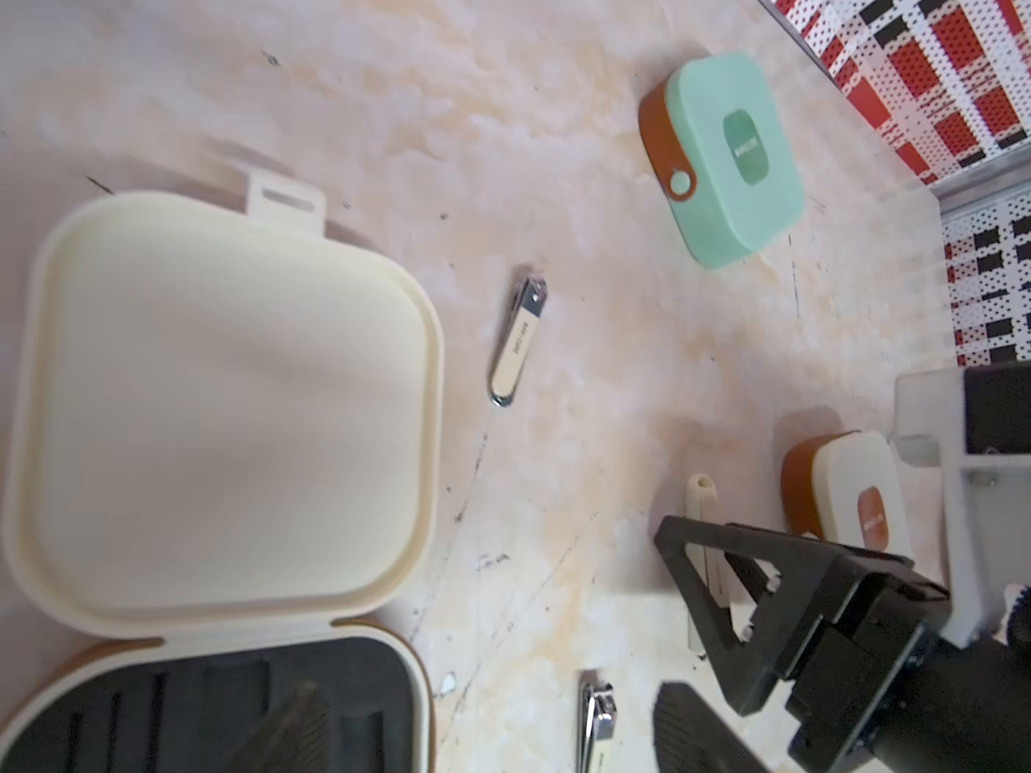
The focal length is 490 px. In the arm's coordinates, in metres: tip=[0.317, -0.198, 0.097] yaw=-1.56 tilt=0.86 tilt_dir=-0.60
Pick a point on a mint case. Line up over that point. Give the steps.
Mint case: at (729, 157)
Where the gripper would land: (368, 648)
Error right in the picture ≈ 0.191 m
Error up in the picture ≈ 0.227 m
Picture right, in the arm's axes = (cos(yaw), sin(yaw)) = (cos(-1.56), sin(-1.56)) = (0.011, -1.000)
Picture up, in the arm's axes = (-sin(yaw), cos(yaw)) = (1.000, 0.011)
Move = error right × picture right + error up × picture up = 0.191 × (0.011, -1.000) + 0.227 × (1.000, 0.011) = (0.229, -0.189) m
Target = tip + move = (0.317, -0.198) + (0.229, -0.189) = (0.546, -0.387) m
Length of the move = √(0.229² + (-0.189)²) = 0.297 m
Lined up to begin with (within 0.02 m)? 0.297 ≥ 0.02, so no
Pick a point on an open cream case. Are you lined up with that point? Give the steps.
Open cream case: at (220, 424)
Where the gripper would land: (368, 648)
Error right in the picture ≈ -0.043 m
Error up in the picture ≈ 0.062 m
Picture right, in the arm's axes = (cos(yaw), sin(yaw)) = (cos(-1.56), sin(-1.56)) = (0.011, -1.000)
Picture up, in the arm's axes = (-sin(yaw), cos(yaw)) = (1.000, 0.011)
Move = error right × picture right + error up × picture up = -0.043 × (0.011, -1.000) + 0.062 × (1.000, 0.011) = (0.062, 0.044) m
Target = tip + move = (0.317, -0.198) + (0.062, 0.044) = (0.379, -0.154) m
Length of the move = √(0.062² + 0.044²) = 0.076 m
Lined up (within 0.02 m)? 0.076 ≥ 0.02, so no
